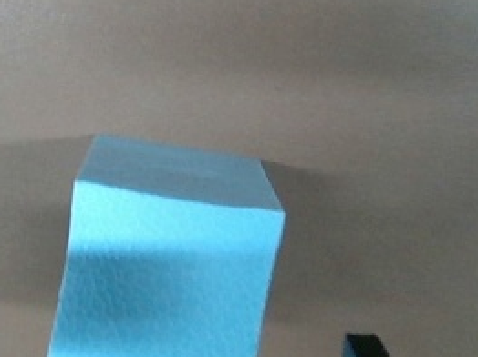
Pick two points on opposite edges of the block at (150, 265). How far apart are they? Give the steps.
True size ~ 5.7 cm
Edges: (66, 252), (270, 284)
Size in pixels = sqrt((270 - 66)**2 + (284 - 252)**2) = 206 px
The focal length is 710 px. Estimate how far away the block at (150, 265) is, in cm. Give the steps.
Distance from the camera = focal length * true size / size in pixels = 710 * 5.7 / 206 = 19.6 cm
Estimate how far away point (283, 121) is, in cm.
25.4
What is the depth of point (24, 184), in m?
0.256
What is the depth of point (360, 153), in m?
0.257
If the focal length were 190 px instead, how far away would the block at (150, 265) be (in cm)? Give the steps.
Distance from the camera = focal length * true size / size in pixels = 190 * 5.7 / 206 = 5.3 cm
